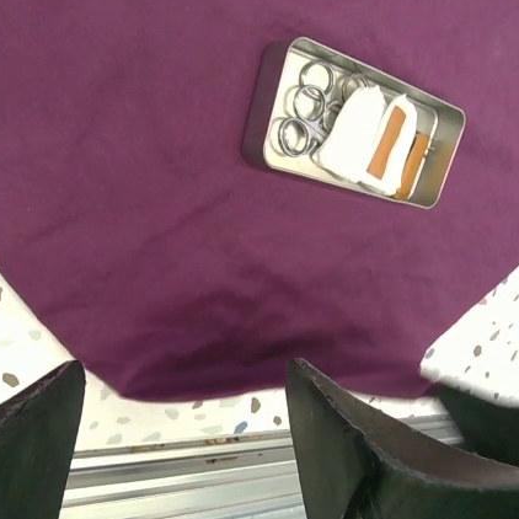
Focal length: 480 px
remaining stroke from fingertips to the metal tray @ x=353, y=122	26.0 cm
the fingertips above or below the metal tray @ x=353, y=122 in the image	below
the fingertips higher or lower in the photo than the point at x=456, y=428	higher
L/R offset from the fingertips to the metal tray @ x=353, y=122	12.0 cm right
